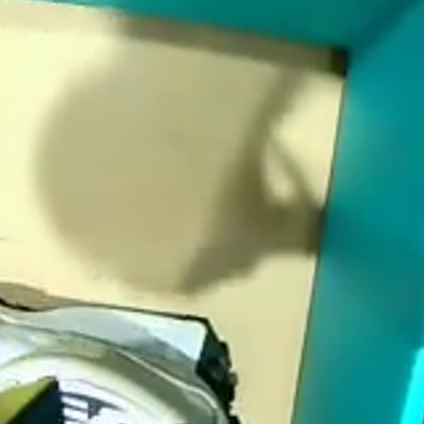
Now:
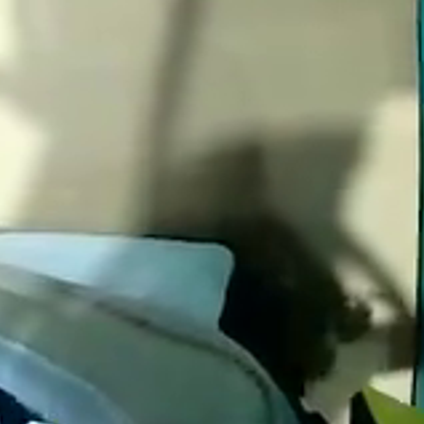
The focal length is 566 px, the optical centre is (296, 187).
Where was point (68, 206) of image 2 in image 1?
[115, 284]
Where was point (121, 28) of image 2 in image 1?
[152, 188]
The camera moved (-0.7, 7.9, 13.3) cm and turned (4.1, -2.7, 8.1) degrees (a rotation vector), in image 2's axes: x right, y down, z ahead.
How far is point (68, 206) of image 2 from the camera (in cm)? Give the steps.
In image 1: (115, 284)
Lens distortion: too large to triangulate
Depth by eye: about 15.4 cm
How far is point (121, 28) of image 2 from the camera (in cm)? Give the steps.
In image 1: (152, 188)
Lens distortion: too large to triangulate
Depth by eye: about 15.9 cm
